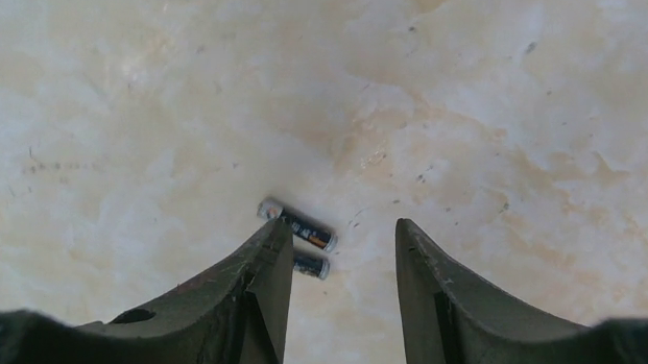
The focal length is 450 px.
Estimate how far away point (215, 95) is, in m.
0.205
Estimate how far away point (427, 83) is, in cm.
21.7
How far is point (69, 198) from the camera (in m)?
0.211
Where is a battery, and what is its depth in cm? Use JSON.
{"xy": [308, 228], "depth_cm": 22.4}
